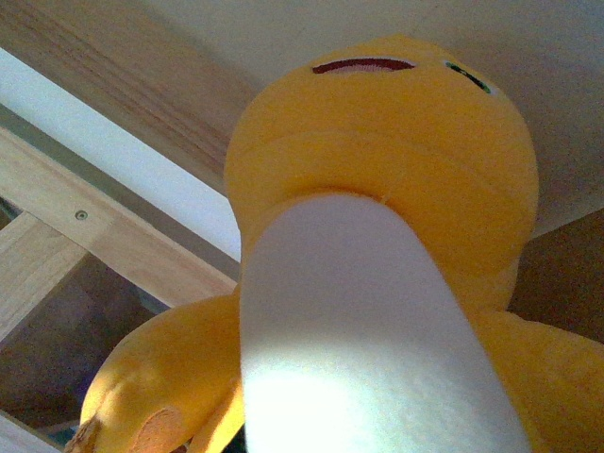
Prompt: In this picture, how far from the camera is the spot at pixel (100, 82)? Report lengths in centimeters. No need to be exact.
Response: 22

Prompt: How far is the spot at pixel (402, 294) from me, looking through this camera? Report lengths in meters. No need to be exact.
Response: 0.07

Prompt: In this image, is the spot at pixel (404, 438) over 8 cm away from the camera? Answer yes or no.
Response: no

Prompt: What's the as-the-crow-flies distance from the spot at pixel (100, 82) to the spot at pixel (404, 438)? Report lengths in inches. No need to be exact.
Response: 10

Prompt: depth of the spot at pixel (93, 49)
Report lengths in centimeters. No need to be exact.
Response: 23

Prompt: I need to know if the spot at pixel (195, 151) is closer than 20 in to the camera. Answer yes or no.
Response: yes

